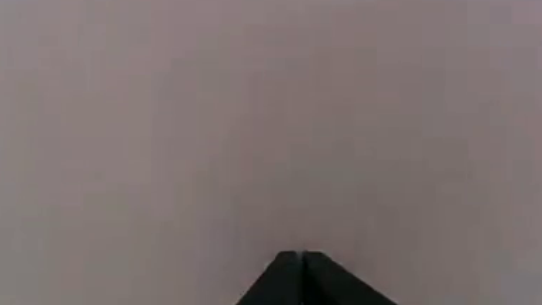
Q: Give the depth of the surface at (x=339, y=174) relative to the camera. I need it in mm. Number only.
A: 107
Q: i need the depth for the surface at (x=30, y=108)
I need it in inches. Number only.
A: 4.0
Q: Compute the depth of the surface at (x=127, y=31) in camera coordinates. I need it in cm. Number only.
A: 10.1
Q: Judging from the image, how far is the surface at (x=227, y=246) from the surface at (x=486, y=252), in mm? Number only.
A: 62
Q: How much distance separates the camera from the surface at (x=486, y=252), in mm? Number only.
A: 111
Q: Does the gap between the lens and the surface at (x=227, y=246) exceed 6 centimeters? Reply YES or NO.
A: YES
